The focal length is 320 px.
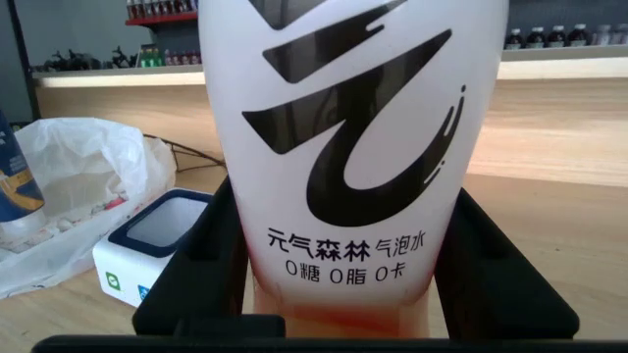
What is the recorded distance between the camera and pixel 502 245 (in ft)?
0.268

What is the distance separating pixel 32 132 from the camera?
1.577 ft

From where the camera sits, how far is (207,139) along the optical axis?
650 mm

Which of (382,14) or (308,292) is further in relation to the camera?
(308,292)

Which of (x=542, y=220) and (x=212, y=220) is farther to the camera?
(x=542, y=220)

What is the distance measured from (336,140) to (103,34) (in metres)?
4.272

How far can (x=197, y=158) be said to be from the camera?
660 millimetres

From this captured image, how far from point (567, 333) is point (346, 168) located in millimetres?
54

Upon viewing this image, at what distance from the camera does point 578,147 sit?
1.283ft

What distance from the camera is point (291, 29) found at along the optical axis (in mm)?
53

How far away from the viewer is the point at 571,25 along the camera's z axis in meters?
1.500

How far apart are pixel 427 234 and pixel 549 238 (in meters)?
0.366

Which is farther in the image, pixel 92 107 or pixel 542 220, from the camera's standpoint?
pixel 92 107

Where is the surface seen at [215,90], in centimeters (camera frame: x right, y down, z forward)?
(-2.1, -1.8, 6.7)

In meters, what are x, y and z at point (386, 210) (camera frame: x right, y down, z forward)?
(0.015, 0.007, 0.069)

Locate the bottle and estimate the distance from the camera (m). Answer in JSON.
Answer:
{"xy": [343, 147], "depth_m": 0.062}

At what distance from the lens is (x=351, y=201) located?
0.221ft

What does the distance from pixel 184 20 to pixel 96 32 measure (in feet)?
7.282
